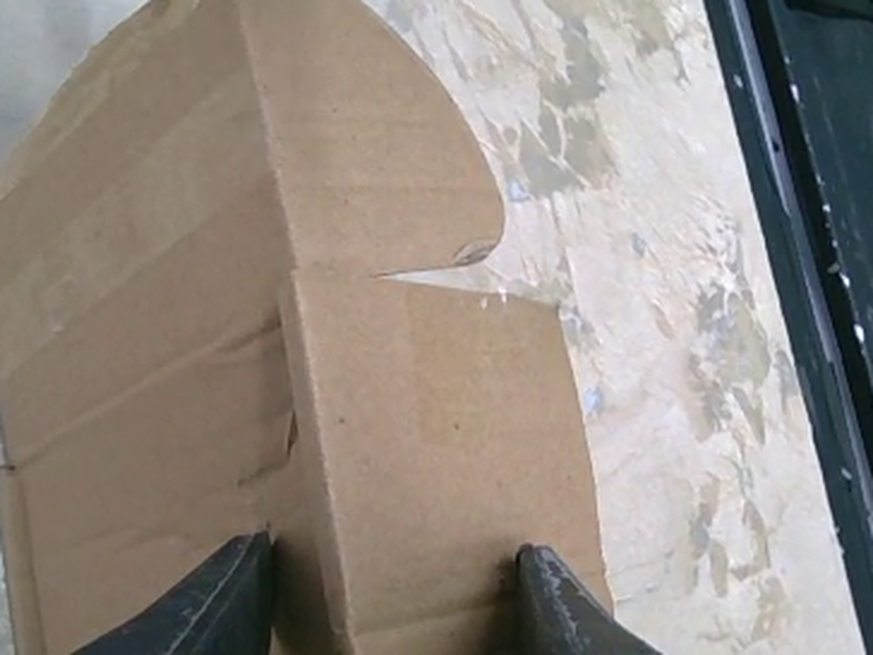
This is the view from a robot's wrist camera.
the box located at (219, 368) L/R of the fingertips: left
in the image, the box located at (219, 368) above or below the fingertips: above
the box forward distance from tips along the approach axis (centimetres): 2.2
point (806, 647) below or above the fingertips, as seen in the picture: below
